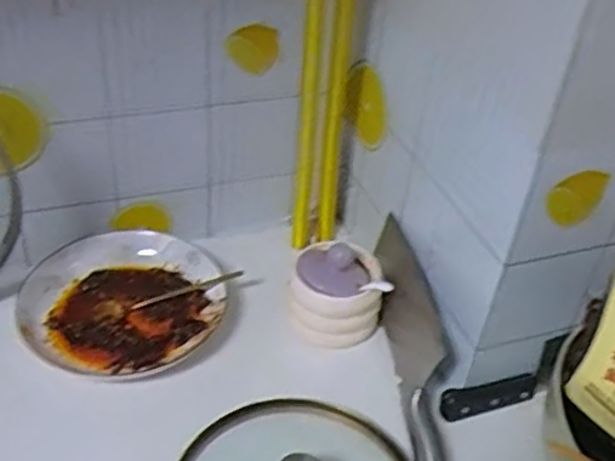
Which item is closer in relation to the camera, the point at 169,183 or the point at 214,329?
the point at 214,329

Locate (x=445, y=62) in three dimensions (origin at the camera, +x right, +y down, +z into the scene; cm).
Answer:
(11.9, -14.5, 63.3)

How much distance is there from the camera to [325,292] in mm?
686

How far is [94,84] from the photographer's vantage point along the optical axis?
668 millimetres

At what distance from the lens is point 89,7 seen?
63.6cm

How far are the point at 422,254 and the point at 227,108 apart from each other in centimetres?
24.8

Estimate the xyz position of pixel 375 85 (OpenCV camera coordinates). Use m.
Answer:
(0.070, -0.149, 0.754)

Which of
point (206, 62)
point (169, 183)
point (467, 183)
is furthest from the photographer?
point (169, 183)

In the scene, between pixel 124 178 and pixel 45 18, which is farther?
pixel 124 178

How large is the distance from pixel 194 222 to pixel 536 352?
387 millimetres

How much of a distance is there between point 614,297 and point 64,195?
1.695 feet

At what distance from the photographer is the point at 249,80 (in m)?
0.742

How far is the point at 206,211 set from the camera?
2.689 feet

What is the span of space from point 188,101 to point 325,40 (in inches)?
5.90

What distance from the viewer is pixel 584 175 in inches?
21.48

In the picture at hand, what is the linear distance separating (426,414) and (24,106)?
45.2 centimetres

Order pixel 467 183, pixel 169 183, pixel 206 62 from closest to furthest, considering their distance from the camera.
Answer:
pixel 467 183, pixel 206 62, pixel 169 183

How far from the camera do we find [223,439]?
2.059 feet

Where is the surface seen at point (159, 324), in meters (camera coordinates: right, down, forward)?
(-0.145, 0.092, 0.715)

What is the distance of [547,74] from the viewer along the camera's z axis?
497 millimetres

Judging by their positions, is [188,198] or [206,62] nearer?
[206,62]

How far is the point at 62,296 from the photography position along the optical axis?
28.66 inches

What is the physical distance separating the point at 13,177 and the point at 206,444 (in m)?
0.317
